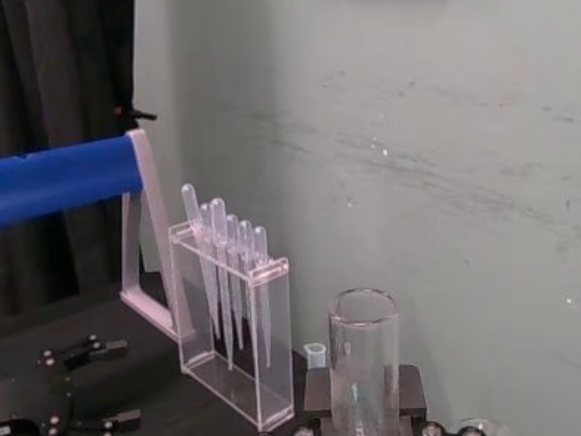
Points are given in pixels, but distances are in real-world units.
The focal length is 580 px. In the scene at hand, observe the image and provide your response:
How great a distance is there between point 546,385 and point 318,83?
1.899ft

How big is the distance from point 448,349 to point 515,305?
16.1 centimetres

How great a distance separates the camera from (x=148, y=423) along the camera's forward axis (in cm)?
64.5

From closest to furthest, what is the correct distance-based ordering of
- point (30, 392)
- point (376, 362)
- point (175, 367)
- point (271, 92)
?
point (376, 362) < point (30, 392) < point (175, 367) < point (271, 92)

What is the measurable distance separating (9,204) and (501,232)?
23.48 inches

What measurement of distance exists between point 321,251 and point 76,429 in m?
0.65

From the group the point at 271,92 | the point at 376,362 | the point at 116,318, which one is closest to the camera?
the point at 376,362

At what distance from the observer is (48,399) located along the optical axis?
499mm

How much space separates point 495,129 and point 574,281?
21.2cm

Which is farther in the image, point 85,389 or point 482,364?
point 482,364

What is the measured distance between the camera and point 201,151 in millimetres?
1362

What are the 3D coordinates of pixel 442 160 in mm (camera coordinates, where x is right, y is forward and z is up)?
(216, 810, 82)

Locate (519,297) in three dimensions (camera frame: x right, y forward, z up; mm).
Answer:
(308, 769, -107)

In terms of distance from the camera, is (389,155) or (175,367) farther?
(389,155)

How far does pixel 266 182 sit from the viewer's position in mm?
1180

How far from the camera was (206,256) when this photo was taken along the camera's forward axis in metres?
0.62

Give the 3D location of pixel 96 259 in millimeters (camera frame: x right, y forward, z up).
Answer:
(-336, 1044, -71)

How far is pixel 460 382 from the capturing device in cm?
89.9

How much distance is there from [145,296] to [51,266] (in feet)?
1.19

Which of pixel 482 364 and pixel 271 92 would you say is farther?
pixel 271 92

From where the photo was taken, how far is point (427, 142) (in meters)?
0.82

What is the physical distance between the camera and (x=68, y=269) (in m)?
1.17

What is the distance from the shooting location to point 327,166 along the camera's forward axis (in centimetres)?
101.7
